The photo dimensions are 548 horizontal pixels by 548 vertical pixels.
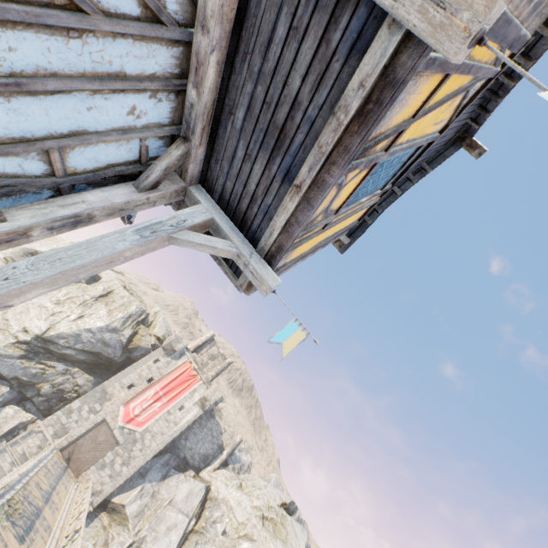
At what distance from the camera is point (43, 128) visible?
2410mm

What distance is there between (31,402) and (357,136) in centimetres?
3689

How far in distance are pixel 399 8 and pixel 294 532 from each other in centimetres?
4206

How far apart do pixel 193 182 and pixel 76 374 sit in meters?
33.3

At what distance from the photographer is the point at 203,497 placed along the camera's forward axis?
94.9 ft

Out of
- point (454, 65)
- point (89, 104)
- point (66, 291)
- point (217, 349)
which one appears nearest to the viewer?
point (454, 65)

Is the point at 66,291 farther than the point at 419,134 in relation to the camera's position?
Yes

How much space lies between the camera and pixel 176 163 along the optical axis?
130 inches

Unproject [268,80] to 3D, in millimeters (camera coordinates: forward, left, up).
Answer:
(2426, 49, 1709)

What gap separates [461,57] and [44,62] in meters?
2.85

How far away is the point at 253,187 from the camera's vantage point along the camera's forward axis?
10.3ft

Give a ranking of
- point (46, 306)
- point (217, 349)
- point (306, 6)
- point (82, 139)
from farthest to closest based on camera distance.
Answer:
point (217, 349)
point (46, 306)
point (82, 139)
point (306, 6)

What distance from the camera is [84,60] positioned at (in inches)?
87.7

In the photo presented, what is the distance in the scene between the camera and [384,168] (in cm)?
362

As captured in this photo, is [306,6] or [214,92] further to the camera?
[214,92]

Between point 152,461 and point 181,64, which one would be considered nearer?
point 181,64

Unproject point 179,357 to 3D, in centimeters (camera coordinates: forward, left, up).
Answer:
(3266, 1128, -995)

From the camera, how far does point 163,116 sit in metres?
3.08

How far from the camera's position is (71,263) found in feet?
8.45

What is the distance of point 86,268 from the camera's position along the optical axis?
8.83 feet

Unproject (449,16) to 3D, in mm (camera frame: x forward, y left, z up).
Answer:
(1354, -865, 1271)

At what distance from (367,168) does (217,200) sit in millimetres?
1926

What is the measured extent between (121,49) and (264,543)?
124ft
